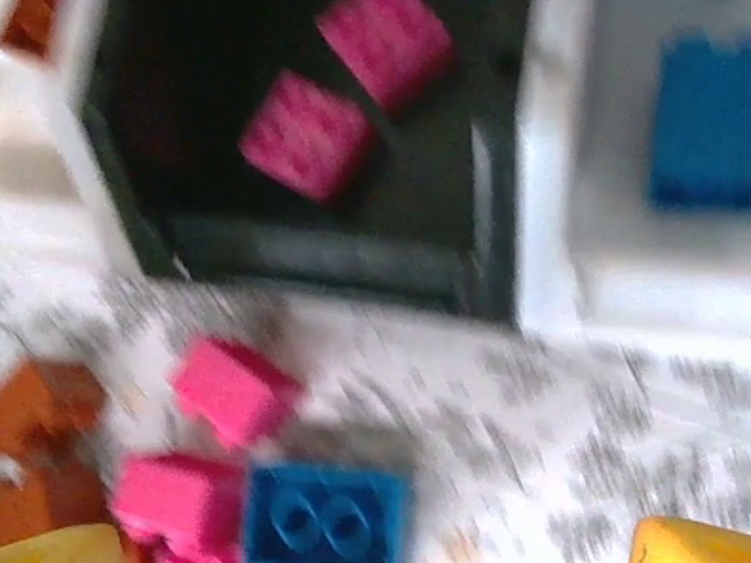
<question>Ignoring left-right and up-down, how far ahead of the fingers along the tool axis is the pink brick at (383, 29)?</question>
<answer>7.2 inches</answer>
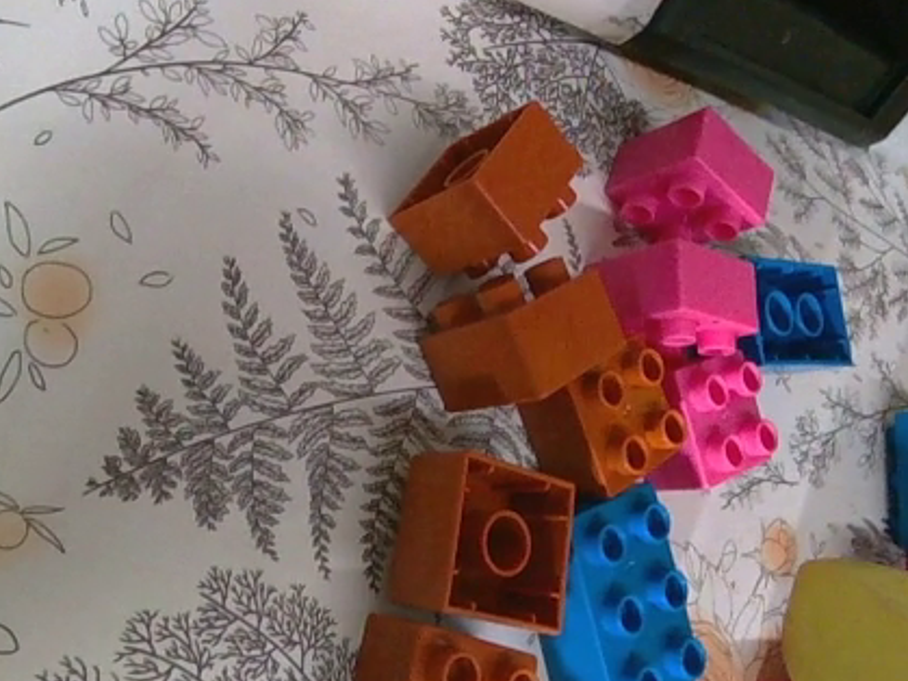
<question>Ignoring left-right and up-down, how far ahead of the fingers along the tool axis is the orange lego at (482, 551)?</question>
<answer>2.4 inches</answer>
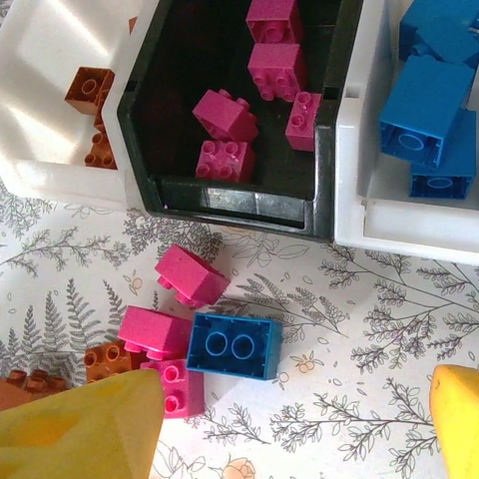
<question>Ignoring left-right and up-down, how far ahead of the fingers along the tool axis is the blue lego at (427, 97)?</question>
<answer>4.7 inches</answer>
